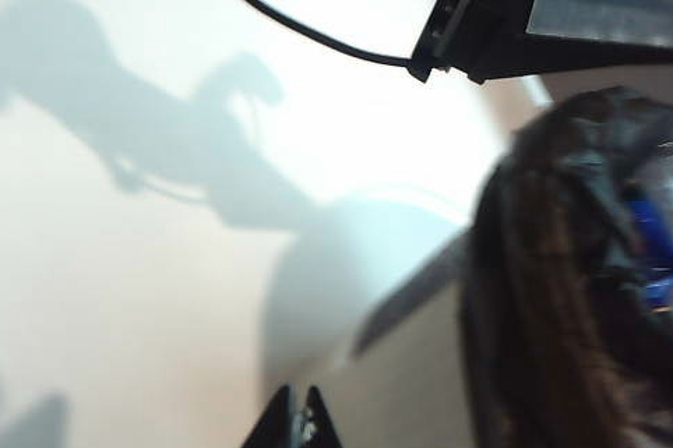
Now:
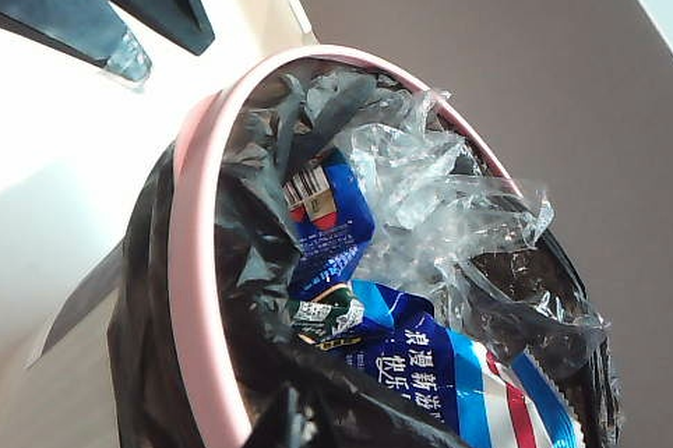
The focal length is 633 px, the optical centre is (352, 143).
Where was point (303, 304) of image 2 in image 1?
hidden
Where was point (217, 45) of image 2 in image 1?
[457, 114]
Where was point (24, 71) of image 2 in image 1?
[308, 129]
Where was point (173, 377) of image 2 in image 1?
[545, 347]
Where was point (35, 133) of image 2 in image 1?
[316, 181]
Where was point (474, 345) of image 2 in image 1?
out of view
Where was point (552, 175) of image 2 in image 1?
out of view
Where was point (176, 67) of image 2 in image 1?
[424, 133]
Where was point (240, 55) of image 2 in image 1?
[479, 124]
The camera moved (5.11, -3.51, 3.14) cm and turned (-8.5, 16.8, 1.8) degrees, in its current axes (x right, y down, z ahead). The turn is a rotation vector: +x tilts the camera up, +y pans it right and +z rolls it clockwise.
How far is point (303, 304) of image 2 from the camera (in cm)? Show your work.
In image 1: hidden, so can't triangulate
Estimated depth ≈ 24.3 cm
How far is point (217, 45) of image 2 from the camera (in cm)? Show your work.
In image 1: (457, 114)
Lens distortion: small
Corrected for the turn = (457, 114) rotated by (8.5, -16.8, -1.8) degrees = (267, 18)
Shift in x = 267 - 217 = 50 px
Pixels from centre = 267 - 352 = -85 px
Depth = (focal length · move right - pixels from centre · move ahead) / shift = (633 · 5.11 - (-85) · 3.14) / 50 = (3234.63 - (-266.9)) / 50 = 3501.53 / 50 = 70.0 cm
